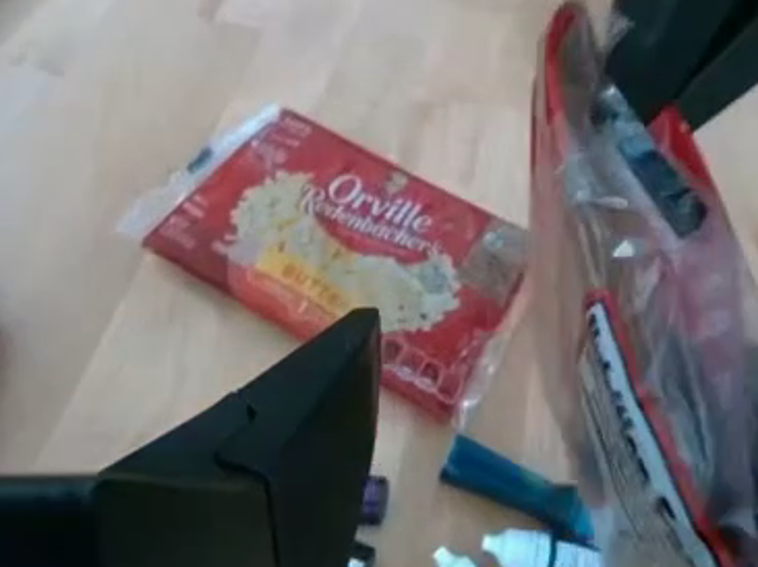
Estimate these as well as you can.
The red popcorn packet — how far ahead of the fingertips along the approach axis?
189 millimeters
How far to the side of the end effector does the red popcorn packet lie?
left by 65 millimeters
